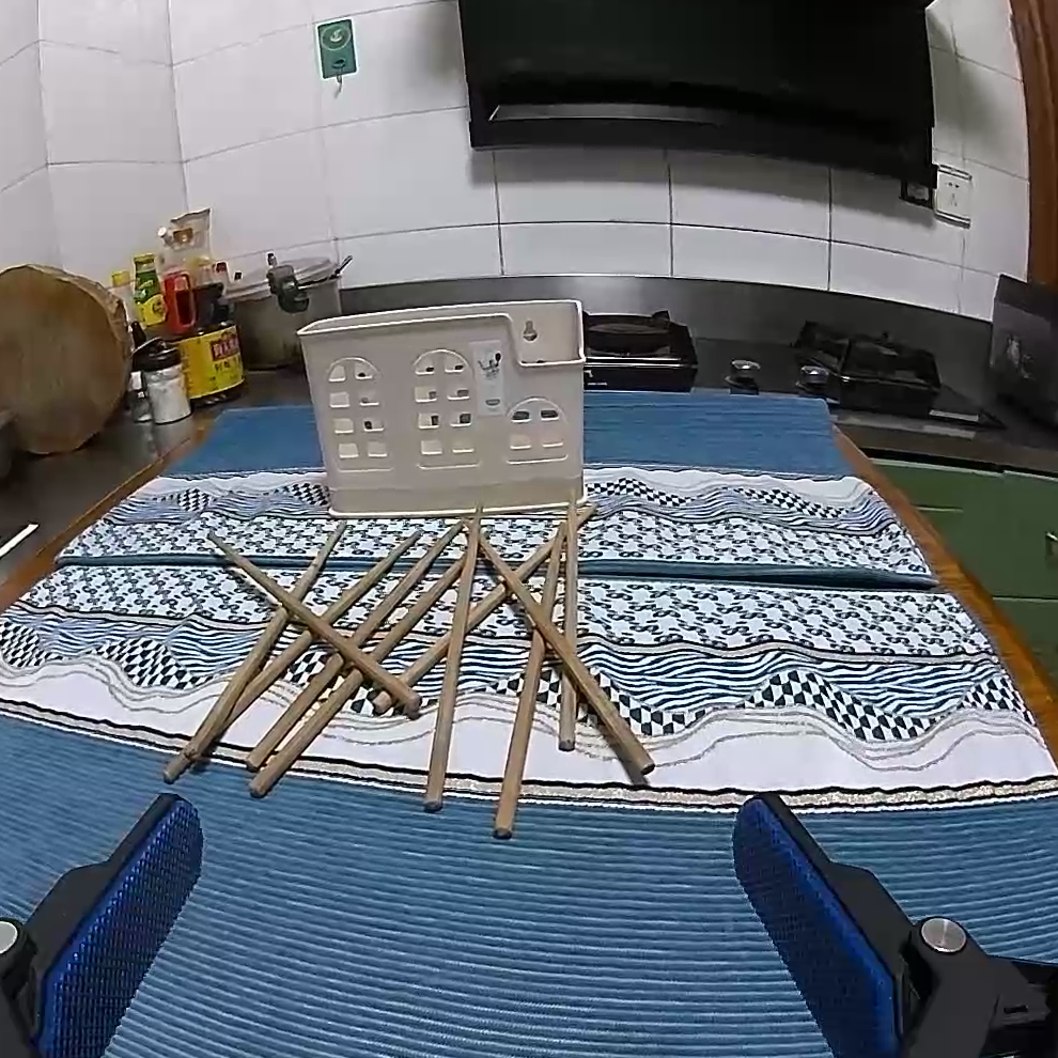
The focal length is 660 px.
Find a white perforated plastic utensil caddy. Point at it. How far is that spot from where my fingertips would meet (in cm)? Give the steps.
Where the fingertips would meet: at (466, 796), depth ≈ 12.9 cm
White perforated plastic utensil caddy: at (442, 410), depth ≈ 42.9 cm
Ahead = object depth − fingertip depth = 42.9 − 12.9 = 30.0 cm
Right of the fingertips ≈ -1.3 cm
Down from the fingertips ≈ -17.4 cm
Straight-line distance = √(ahead² + right² + down²) = √(30.0² + (-1.3)² + (-17.4)²) = 34.7 cm
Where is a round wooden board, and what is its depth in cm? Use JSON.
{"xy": [39, 343], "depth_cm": 75.4}
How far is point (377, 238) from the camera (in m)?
1.14
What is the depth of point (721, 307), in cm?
108.5
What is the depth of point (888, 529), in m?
0.39
